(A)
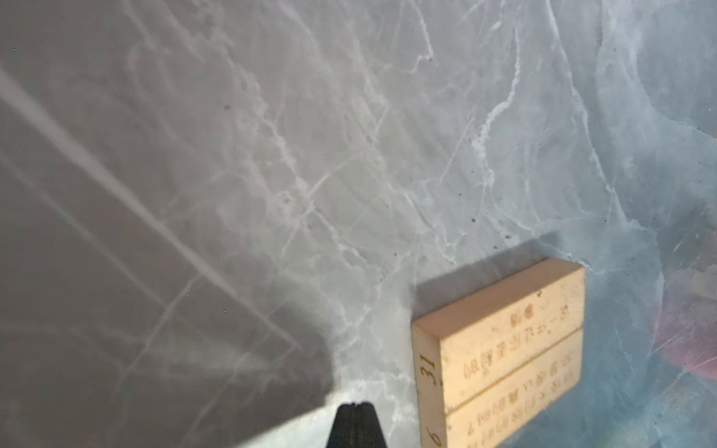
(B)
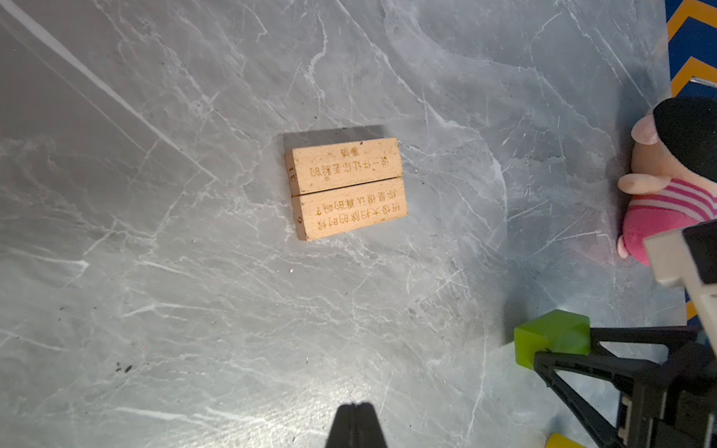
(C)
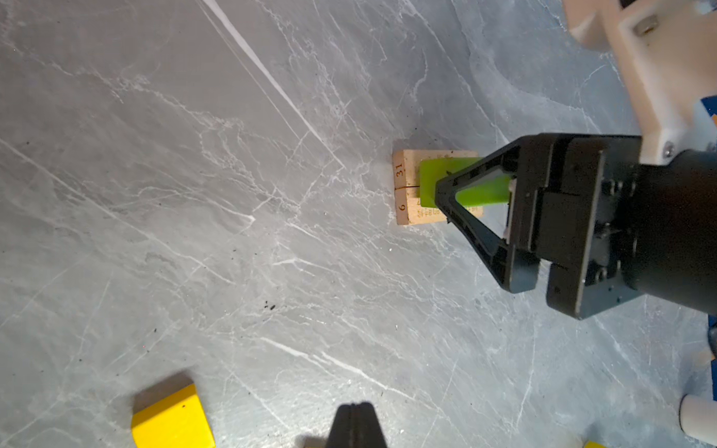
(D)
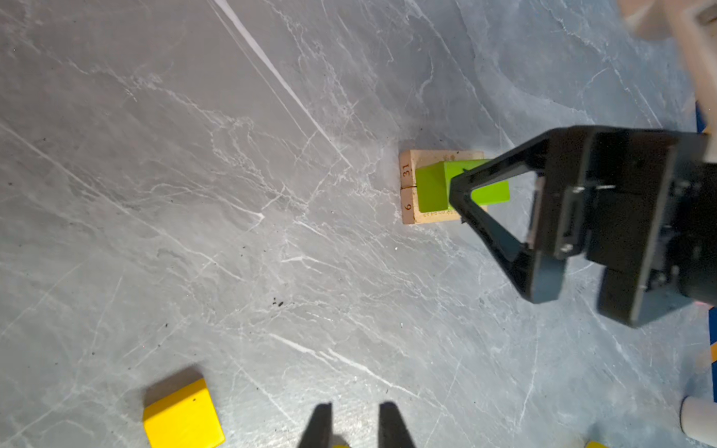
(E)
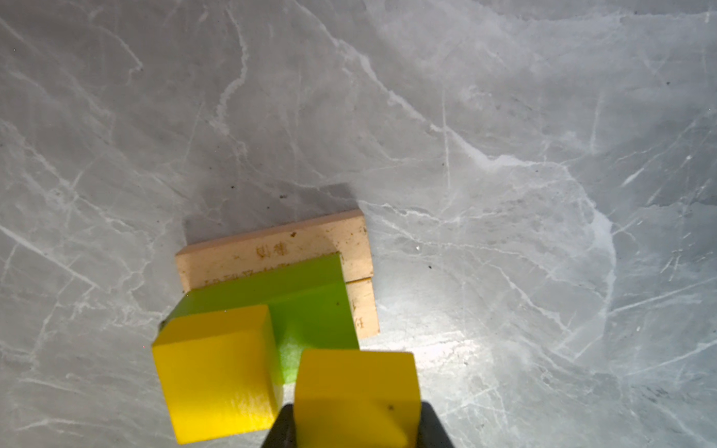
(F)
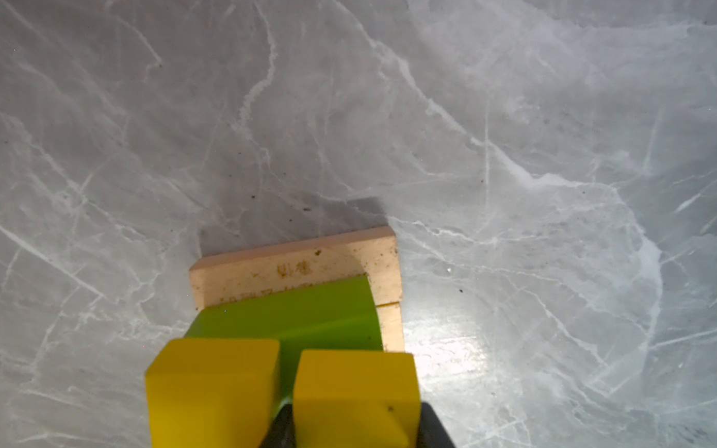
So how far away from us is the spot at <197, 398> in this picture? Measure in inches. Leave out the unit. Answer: 3.3
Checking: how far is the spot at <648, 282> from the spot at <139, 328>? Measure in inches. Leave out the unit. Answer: 8.6
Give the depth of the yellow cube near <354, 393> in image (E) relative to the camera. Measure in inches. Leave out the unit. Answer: 3.2
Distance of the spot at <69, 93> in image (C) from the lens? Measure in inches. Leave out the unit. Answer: 6.6
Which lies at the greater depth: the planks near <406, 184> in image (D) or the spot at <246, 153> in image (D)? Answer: planks near <406, 184> in image (D)
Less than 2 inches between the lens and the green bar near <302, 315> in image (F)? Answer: nope
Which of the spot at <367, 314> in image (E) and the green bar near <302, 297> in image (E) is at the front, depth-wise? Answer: green bar near <302, 297> in image (E)
